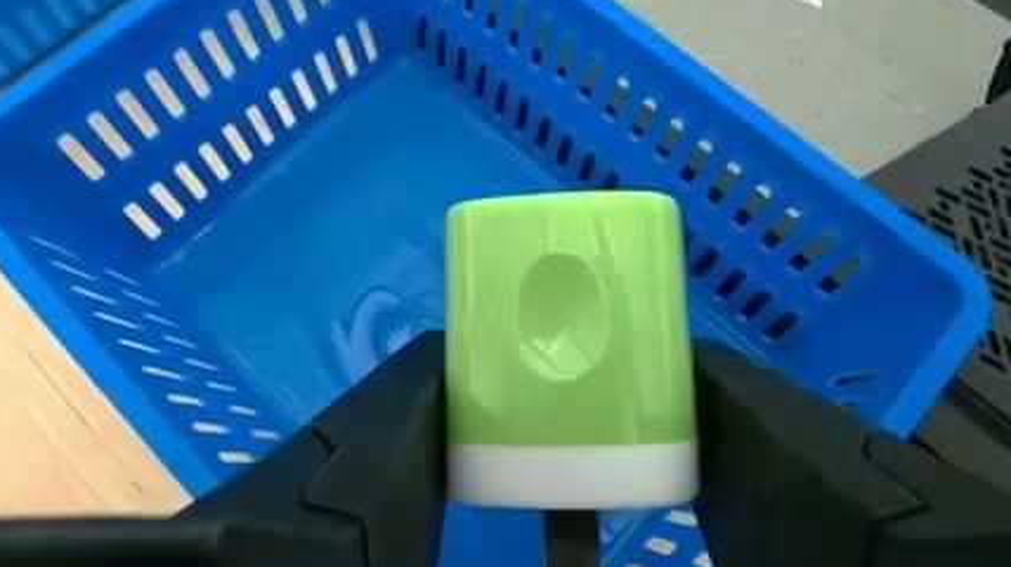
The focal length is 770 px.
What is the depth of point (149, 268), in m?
0.18
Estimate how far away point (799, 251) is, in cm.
14.3
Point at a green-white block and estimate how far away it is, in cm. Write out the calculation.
Pixel: (568, 334)
Edges: (566, 195), (573, 506)
Apparent size = sqrt((573 - 566)^2 + (506 - 195)^2) = 311 px
Real size ≈ 3.3 cm
Distance from the camera = focal length * real size / apparent size = 770 * 3.3 / 311 = 8.2 cm
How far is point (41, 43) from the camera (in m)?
0.20
